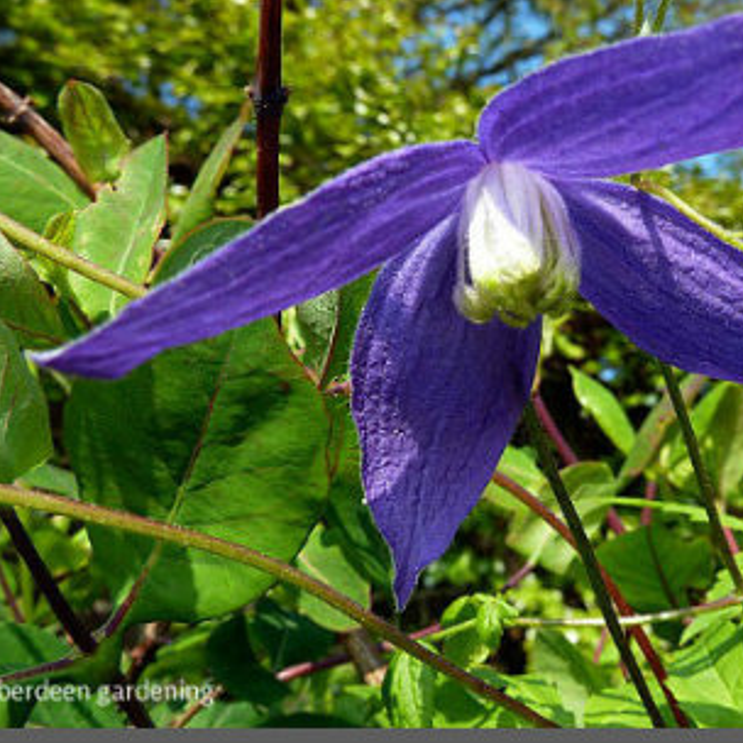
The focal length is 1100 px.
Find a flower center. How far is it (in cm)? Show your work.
Pixel: (514, 248)
Opposite edges: (509, 162), (519, 326)
Size in the image = sqrt((519 - 509)**2 + (326 - 162)**2) = 164 px
Actual size ~ 1.5 cm
Distance from the camera = focal length * actual size / size in the image = 1100 * 1.5 / 164 = 10.1 cm
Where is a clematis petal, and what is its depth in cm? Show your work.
Pixel: (284, 255)
Opposite edges: (54, 367), (480, 157)
Size in the image = sqrt((480 - 54)**2 + (367 - 157)**2) = 475 px
Actual size ~ 3.8 cm
Distance from the camera = focal length * actual size / size in the image = 1100 * 3.8 / 475 = 8.8 cm
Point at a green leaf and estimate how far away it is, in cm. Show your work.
Pixel: (204, 463)
Opposite edges: (169, 619), (243, 223)
Size in the image = sqrt((243 - 169)**2 + (619 - 223)**2) = 403 px
Actual size ~ 3.7 cm
Distance from the camera = focal length * actual size / size in the image = 1100 * 3.7 / 403 = 10.1 cm
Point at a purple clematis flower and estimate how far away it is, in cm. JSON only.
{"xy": [514, 265], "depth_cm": 9.9}
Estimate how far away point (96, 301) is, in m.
0.116
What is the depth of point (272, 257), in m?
0.085
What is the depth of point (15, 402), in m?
0.099
